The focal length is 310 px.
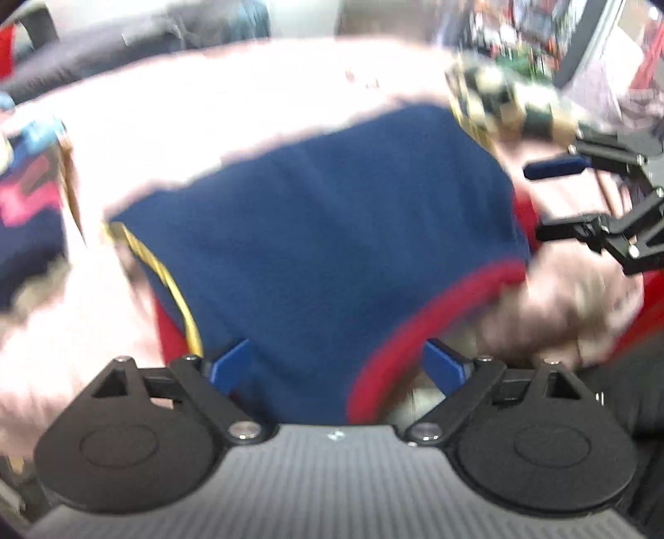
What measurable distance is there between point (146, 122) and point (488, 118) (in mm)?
517

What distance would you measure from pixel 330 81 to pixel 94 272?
467 millimetres

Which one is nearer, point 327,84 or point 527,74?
point 327,84

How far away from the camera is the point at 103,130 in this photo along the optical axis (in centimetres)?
36.8

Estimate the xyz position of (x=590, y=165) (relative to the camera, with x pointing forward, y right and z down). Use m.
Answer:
(0.177, 0.210, -0.083)

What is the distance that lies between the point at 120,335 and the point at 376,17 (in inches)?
45.21

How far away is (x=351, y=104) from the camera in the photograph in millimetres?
427

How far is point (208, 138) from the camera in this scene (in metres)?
0.37

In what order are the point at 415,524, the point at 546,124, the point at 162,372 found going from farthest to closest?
the point at 546,124 > the point at 162,372 > the point at 415,524

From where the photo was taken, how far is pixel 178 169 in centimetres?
32.9

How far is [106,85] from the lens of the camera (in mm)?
456

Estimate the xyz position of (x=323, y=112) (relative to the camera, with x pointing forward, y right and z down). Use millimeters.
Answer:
(407, -17, -222)

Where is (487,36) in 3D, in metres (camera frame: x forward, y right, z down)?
(2.507, 1.772, -2.685)

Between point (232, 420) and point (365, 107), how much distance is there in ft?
1.52

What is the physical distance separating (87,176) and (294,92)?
1.133ft

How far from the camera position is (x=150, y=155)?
1.120 feet

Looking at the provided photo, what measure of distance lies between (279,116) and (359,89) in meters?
0.16

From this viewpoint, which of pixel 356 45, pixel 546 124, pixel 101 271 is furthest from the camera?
pixel 356 45

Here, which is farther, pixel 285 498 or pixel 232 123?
pixel 232 123

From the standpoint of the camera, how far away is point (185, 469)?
0.04m

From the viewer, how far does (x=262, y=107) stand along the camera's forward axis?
41.2 centimetres

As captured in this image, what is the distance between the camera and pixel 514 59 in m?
1.87

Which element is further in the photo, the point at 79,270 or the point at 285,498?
the point at 79,270
